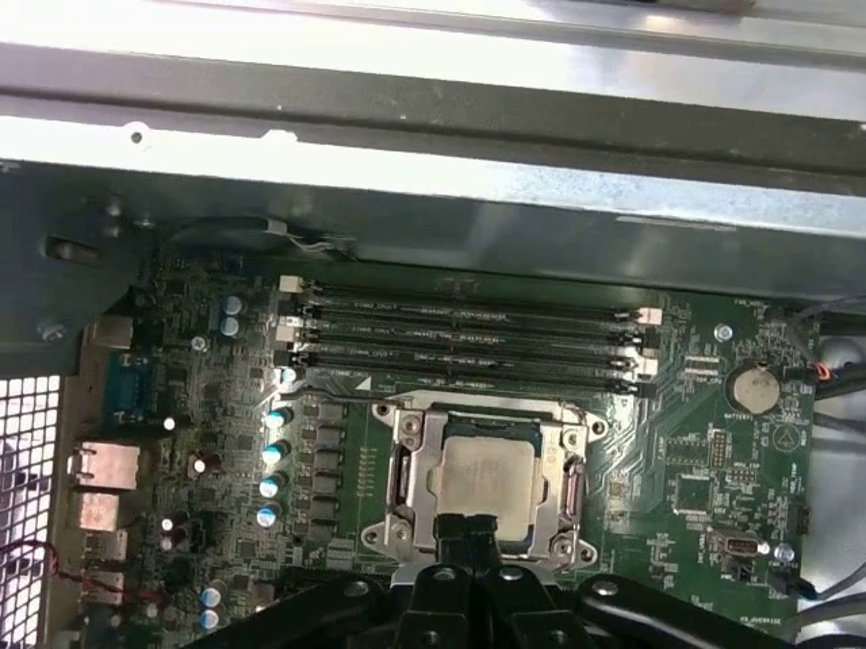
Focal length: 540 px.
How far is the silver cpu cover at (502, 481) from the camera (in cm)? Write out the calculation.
True span ≈ 8.2 cm
Endpoints: (390, 473), (583, 488)
Span in the image = √((583 - 390)² + (488 - 473)²) = 194 px
Depth = focal length · true span / span in the image = 540 · 8.2 / 194 = 22.8 cm
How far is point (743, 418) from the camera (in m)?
0.235
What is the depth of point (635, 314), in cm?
22.3
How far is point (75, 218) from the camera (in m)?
0.150
